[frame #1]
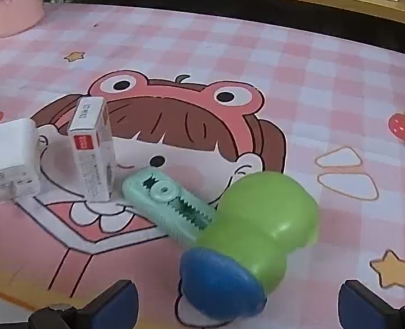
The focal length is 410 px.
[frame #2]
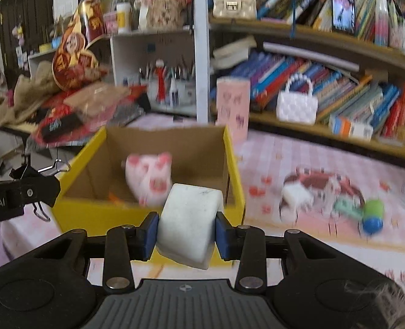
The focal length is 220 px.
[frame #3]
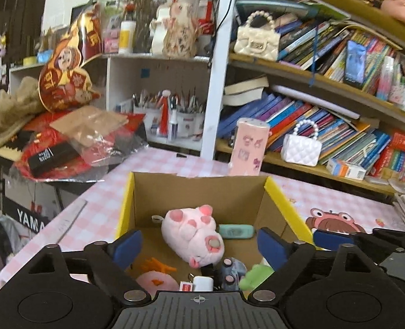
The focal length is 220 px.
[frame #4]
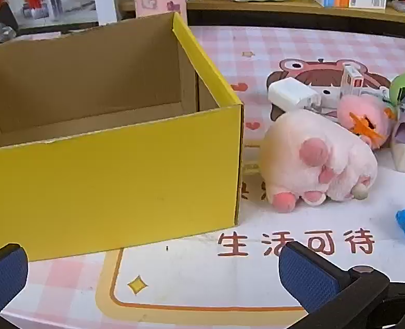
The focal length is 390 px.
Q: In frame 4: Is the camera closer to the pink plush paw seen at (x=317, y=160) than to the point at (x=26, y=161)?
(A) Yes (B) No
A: B
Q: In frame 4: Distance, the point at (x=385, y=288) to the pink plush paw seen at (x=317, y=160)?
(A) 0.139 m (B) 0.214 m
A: B
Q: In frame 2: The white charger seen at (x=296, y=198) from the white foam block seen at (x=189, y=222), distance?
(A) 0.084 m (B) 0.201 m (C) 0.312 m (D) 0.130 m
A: C
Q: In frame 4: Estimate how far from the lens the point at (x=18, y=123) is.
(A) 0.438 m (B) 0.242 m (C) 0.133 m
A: A
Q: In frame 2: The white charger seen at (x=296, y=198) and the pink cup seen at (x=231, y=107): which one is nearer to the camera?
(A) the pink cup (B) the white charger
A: B
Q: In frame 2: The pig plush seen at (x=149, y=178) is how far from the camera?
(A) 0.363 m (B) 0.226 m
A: A
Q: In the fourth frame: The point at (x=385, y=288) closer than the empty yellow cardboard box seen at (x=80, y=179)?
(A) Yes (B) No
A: A
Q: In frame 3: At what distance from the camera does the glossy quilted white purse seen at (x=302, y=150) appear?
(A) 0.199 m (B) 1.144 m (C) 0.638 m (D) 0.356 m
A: C
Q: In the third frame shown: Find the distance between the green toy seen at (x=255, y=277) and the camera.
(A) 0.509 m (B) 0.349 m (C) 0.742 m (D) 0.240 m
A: D
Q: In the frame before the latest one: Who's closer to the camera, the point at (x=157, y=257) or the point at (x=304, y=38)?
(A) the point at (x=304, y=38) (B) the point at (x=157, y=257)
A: B
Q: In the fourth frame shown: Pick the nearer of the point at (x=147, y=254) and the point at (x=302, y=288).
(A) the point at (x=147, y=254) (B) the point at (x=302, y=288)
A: B
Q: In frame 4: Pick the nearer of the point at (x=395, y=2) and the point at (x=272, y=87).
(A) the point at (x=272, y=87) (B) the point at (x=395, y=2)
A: A
